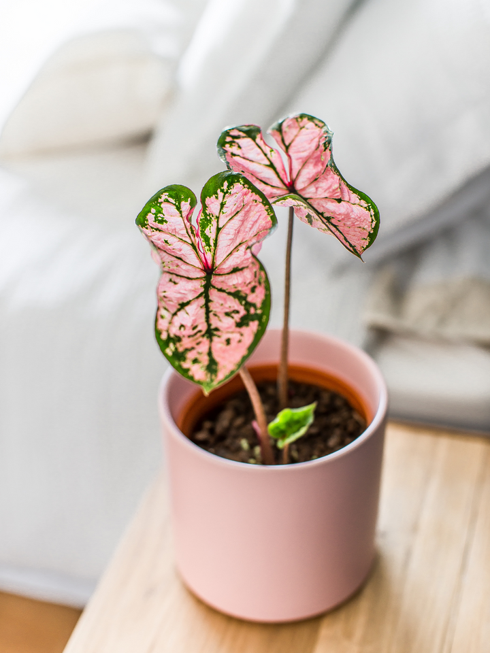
The distance from the camera to the terracotta inner pot at (260, 376) is 65.9 cm.
The distance from the camera to the matte pink planter at (278, 505) is 54.4 cm.
The distance from the camera to the spot at pixel (100, 332) is 86.7 cm.
The distance from the camera to the spot at pixel (229, 538) is 56.6 cm.
The distance from the camera to the spot at pixel (280, 537) is 55.7 cm.
The distance from the camera to the large variegated leaf at (209, 276) is 48.0 cm.
The range from the camera to the pot rim at (290, 465) is 53.2 cm.
The distance from the pot rim at (290, 465) to the matte pink planter at (278, 505) is 2.9 cm.
